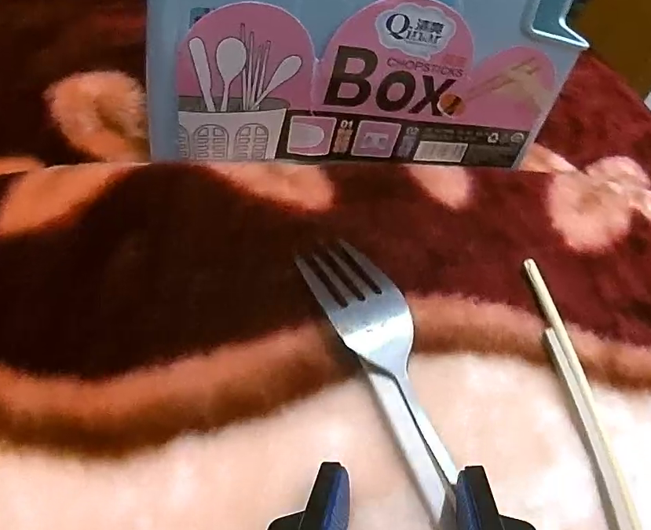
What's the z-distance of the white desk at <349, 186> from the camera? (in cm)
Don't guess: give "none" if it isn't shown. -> none
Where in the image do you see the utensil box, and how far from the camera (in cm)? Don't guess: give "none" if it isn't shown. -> <356, 43>, 16.8 centimetres
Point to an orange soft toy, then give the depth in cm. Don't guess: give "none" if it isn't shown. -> none
